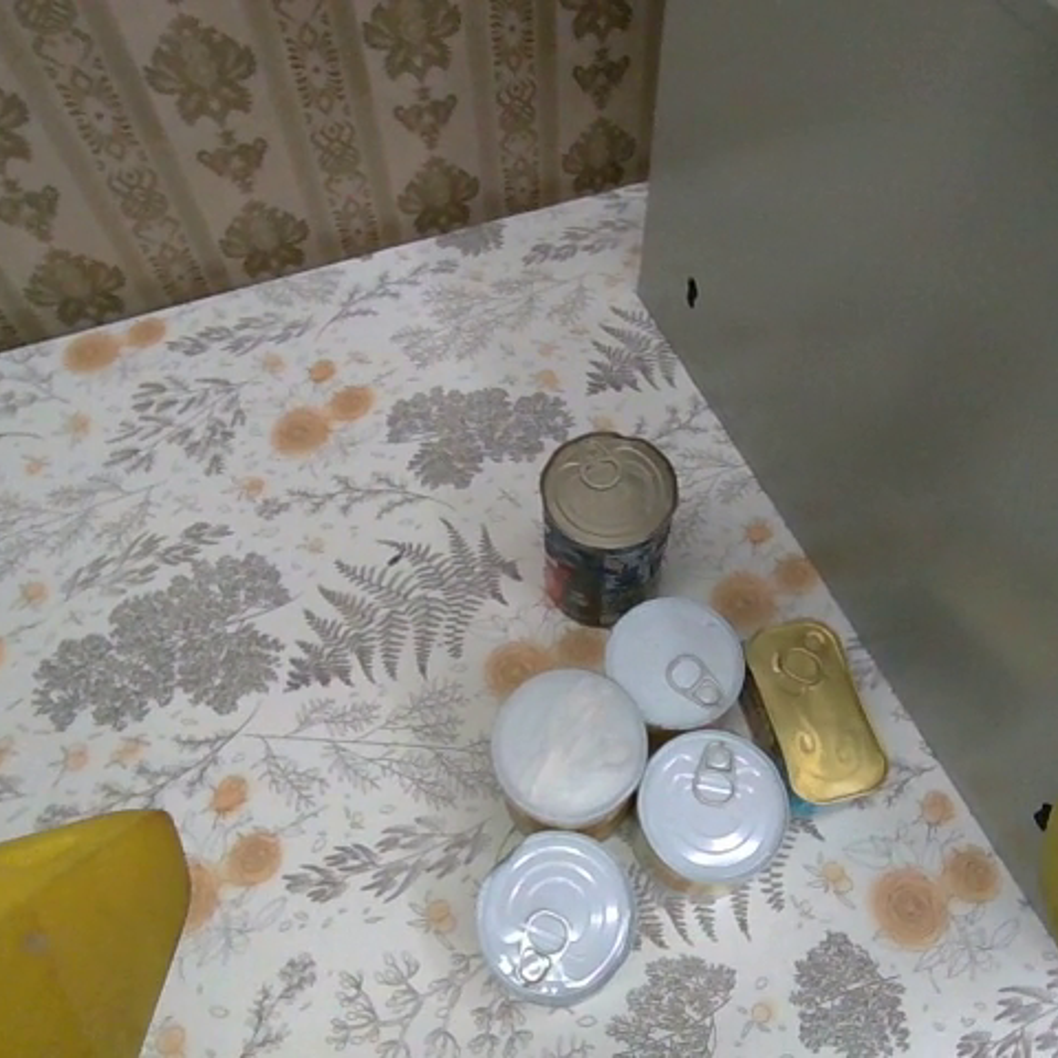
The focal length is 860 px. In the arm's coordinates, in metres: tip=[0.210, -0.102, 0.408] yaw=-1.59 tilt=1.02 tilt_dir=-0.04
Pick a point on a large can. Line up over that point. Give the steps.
Large can: pixel (567, 737)
Going straight down, the gripper lands at: (580, 1022)
Gap right in the image ≈ -0.007 m
Gap up in the image ≈ 0.117 m
Image right, in the arm's axes = (cos(yaw), sin(yaw)) = (cos(-1.59), sin(-1.59)) = (-0.019, -1.000)
Image up, in the arm's axes = (-sin(yaw), cos(yaw)) = (1.000, -0.019)
Move = gap right · image right + gap up · image up = -0.007 · (-0.019, -1.000) + 0.117 · (1.000, -0.019) = (0.117, 0.005) m
Target = tip + move = (0.210, -0.102) + (0.117, 0.005) = (0.327, -0.097) m
Length of the move = √(0.117² + 0.005²) = 0.117 m
Already lined up (within 0.02 m)? 0.117 ≥ 0.02, so no
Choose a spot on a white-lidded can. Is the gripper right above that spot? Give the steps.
White-lidded can: pixel (556, 909)
Going straight down, the gripper lands at: (580, 1022)
Gap right in the image ≈ -0.012 m
Gap up in the image ≈ 0.044 m
Image right, in the arm's axes = (cos(yaw), sin(yaw)) = (cos(-1.59), sin(-1.59)) = (-0.019, -1.000)
Image up, in the arm's axes = (-sin(yaw), cos(yaw)) = (1.000, -0.019)
Move = gap right · image right + gap up · image up = -0.012 · (-0.019, -1.000) + 0.044 · (1.000, -0.019) = (0.044, 0.011) m
Target = tip + move = (0.210, -0.102) + (0.044, 0.011) = (0.254, -0.091) m
Length of the move = √(0.044² + 0.011²) = 0.045 m
Lined up (within 0.02 m)? 0.045 ≥ 0.02, so no
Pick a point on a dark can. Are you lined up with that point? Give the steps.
Dark can: pixel (605, 483)
Going straight down, the gripper lands at: (580, 1022)
Gap right in the image ≈ 0.011 m
Gap up in the image ≈ 0.249 m
Image right, in the arm's axes = (cos(yaw), sin(yaw)) = (cos(-1.59), sin(-1.59)) = (-0.019, -1.000)
Image up, in the arm's axes = (-sin(yaw), cos(yaw)) = (1.000, -0.019)
Move = gap right · image right + gap up · image up = 0.011 · (-0.019, -1.000) + 0.249 · (1.000, -0.019) = (0.249, -0.016) m
Target = tip + move = (0.210, -0.102) + (0.249, -0.016) = (0.459, -0.118) m
Length of the move = √(0.249² + (-0.016)²) = 0.250 m
Lined up (within 0.02 m)? 0.250 ≥ 0.02, so no
